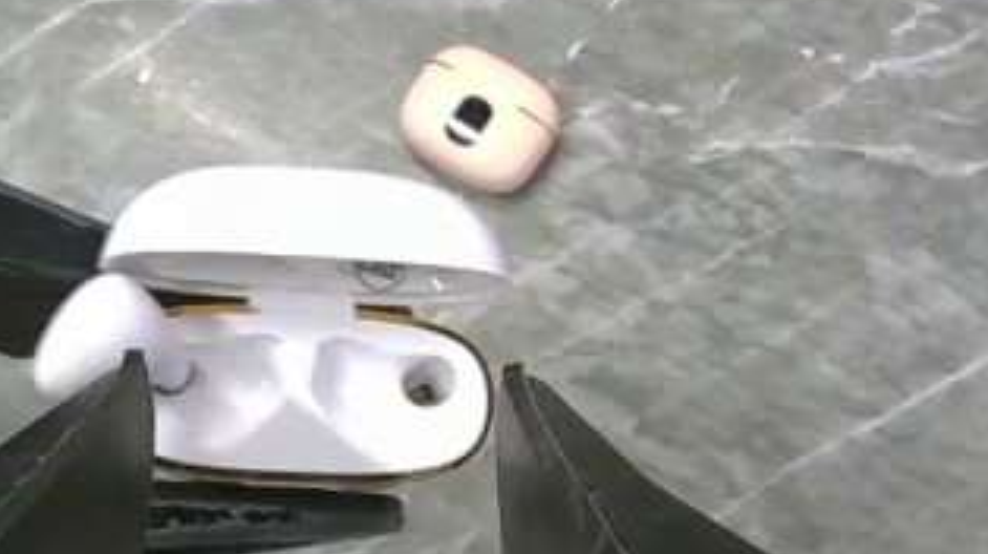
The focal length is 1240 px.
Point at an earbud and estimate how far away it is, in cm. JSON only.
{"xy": [108, 319], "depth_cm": 15.6}
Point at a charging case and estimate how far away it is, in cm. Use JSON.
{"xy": [297, 269], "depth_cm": 16.7}
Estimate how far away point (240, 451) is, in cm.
16.4
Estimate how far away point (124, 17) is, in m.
0.482
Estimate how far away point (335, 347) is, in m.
0.169
